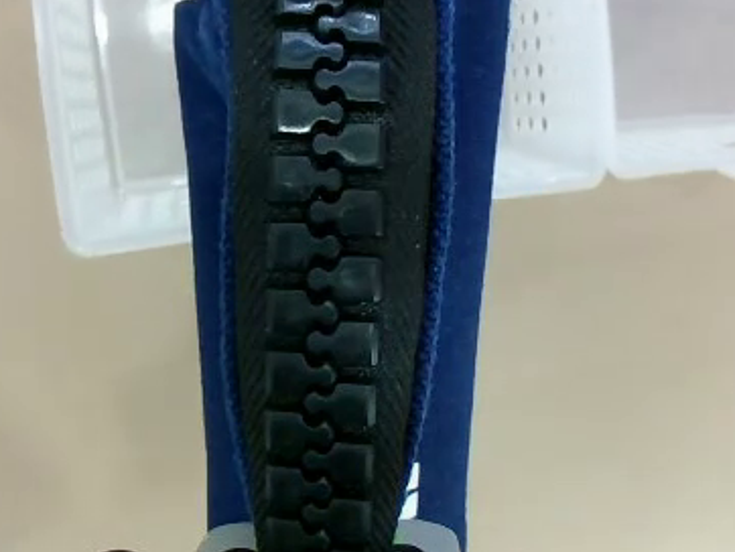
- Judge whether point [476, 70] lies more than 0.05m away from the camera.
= Yes.
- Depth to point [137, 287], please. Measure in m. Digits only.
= 0.334
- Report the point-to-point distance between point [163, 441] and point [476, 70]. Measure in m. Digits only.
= 0.280
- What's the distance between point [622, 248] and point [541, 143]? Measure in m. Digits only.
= 0.098
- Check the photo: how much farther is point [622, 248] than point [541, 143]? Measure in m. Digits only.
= 0.063
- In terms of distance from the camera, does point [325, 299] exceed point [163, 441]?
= No.
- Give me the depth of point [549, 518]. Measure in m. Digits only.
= 0.416
